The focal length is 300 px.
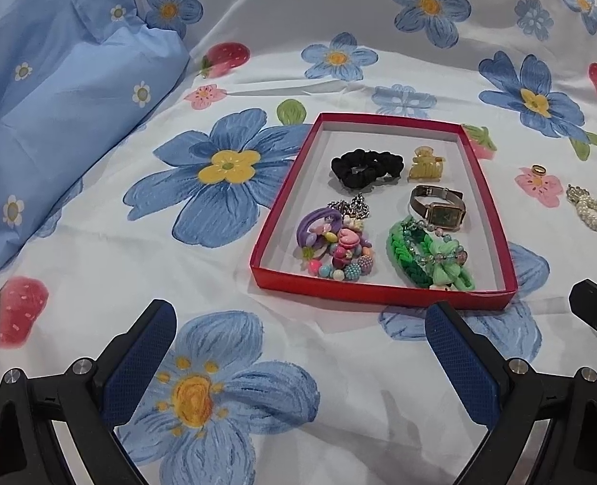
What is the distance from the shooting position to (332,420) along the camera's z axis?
129 millimetres

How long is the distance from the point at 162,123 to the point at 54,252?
295 mm

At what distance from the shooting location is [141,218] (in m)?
0.309

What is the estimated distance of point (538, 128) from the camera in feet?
1.176

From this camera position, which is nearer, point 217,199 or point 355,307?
point 355,307

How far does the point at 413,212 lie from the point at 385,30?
1.351 ft

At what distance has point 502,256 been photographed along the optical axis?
0.692 ft

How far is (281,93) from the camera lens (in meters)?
0.479

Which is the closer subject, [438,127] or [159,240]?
[159,240]

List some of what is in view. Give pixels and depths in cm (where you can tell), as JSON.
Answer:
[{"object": "gold ring", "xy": [537, 169]}, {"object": "black scrunchie", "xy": [365, 168], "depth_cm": 33.7}, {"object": "watch", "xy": [442, 210], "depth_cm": 25.5}, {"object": "light blue pillow", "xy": [26, 94]}, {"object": "red tray", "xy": [262, 267]}, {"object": "pearl bracelet", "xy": [593, 210]}]

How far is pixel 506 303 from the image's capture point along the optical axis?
0.184m

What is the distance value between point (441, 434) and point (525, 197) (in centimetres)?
28.6

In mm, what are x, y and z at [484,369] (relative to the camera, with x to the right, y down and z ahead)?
(53, 38, 68)

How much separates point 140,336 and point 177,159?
1.179 ft

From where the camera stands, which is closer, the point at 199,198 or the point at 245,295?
the point at 245,295

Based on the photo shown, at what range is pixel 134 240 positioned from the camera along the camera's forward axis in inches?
11.15

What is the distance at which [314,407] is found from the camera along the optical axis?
0.436 ft

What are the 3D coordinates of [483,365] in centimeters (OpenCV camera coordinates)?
(5.3, 3.7, 6.9)
